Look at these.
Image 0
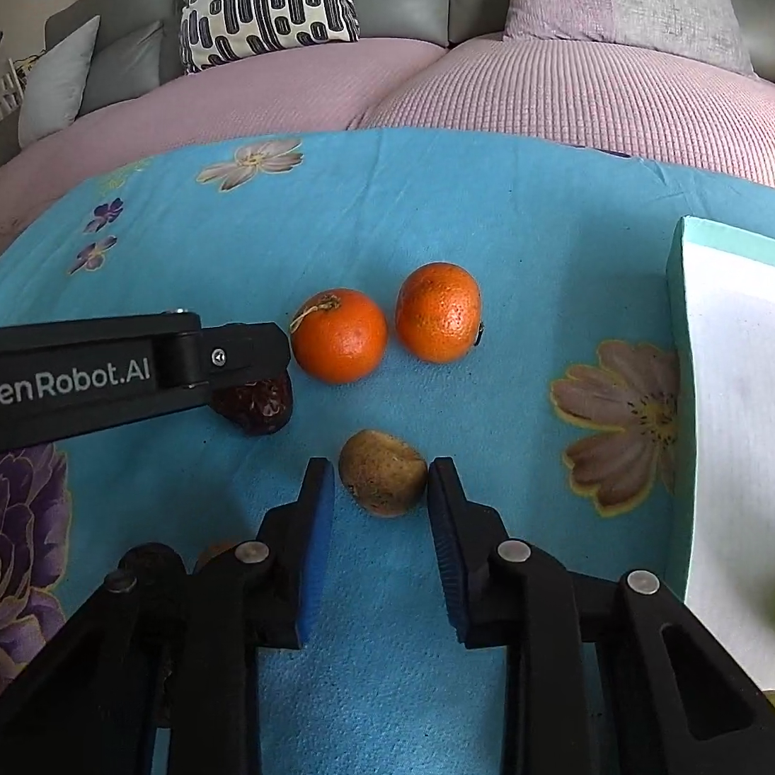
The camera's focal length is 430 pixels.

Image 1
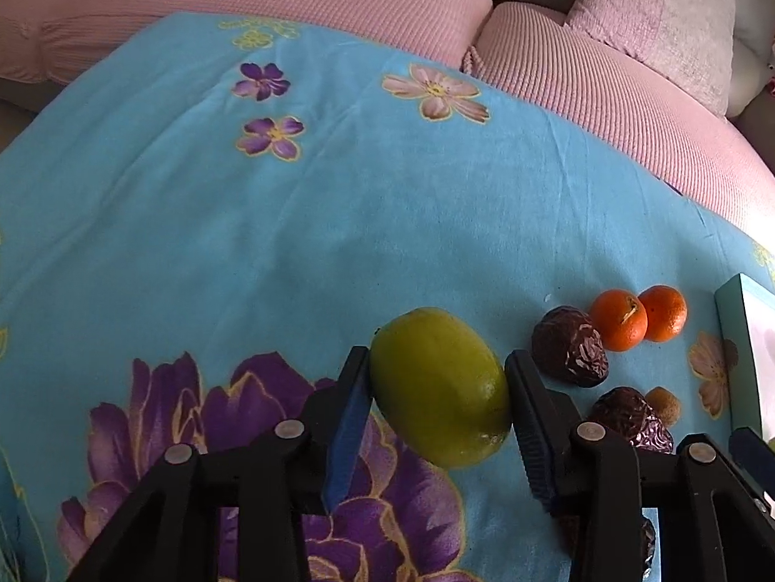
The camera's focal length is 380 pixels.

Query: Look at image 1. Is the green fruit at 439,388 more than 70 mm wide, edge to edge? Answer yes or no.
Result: no
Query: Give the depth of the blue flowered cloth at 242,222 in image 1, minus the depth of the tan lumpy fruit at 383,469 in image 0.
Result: 54 mm
